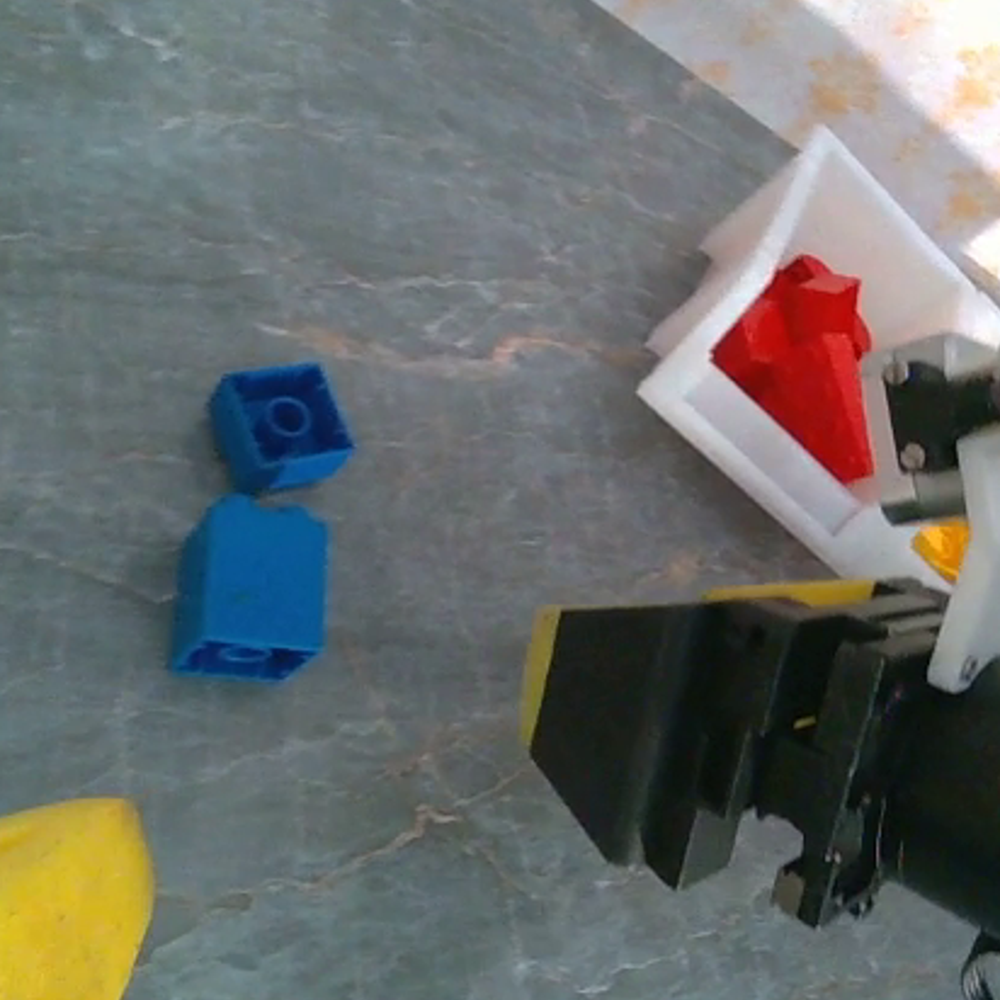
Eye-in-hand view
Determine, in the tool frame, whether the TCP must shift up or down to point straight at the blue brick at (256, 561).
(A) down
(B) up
(A) down
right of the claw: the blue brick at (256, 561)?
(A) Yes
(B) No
(B) No
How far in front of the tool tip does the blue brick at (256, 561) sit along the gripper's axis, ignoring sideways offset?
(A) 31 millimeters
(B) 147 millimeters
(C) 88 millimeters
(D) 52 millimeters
(B) 147 millimeters
